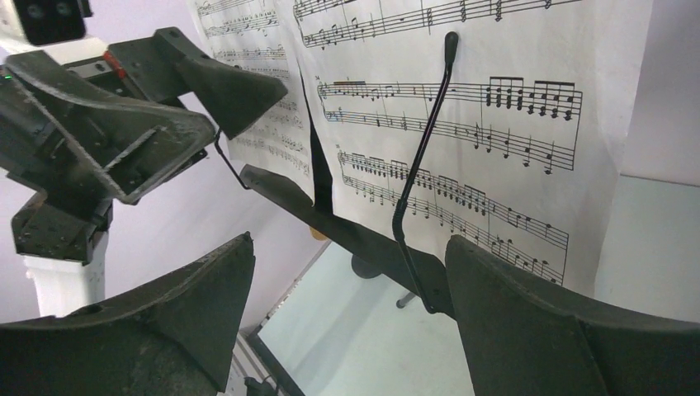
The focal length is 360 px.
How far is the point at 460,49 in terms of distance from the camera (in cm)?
15.1

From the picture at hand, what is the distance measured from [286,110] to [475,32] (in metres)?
0.20

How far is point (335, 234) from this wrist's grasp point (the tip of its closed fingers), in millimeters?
130

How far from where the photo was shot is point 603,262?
59.9 cm

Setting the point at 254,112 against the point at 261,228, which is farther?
the point at 261,228

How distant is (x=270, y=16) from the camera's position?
269mm

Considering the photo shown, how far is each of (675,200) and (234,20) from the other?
28.95 inches

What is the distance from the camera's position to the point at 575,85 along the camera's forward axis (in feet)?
0.37

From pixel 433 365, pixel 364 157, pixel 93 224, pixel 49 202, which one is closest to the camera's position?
pixel 364 157

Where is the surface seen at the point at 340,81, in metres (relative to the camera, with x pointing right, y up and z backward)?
(-0.008, 0.076, -0.231)

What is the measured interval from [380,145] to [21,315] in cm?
82.8

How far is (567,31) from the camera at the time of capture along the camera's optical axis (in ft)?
0.36

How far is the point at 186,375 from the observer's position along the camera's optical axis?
3.40 inches

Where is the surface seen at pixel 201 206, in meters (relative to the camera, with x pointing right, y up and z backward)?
(-0.359, -0.020, -0.841)

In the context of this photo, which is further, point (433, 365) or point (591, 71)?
point (433, 365)

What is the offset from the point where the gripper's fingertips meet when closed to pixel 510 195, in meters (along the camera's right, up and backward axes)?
(0.070, 0.018, -0.005)

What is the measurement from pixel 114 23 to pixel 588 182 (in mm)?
809

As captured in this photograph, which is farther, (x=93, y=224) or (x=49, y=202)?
(x=93, y=224)

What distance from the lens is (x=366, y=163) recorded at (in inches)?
9.87

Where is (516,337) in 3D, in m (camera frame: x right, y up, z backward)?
(0.039, -0.033, -0.084)

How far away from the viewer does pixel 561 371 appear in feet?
0.22

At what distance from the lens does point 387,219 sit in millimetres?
250

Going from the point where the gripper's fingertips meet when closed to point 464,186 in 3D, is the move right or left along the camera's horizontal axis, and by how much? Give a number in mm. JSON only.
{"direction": "right", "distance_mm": 58}

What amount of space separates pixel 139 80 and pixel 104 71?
0.02 metres

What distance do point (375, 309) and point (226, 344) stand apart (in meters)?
0.70

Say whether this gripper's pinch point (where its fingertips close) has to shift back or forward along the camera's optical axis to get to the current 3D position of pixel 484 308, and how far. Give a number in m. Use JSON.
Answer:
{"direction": "back", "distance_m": 0.046}

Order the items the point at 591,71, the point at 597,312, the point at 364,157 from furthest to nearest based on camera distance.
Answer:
the point at 364,157, the point at 591,71, the point at 597,312
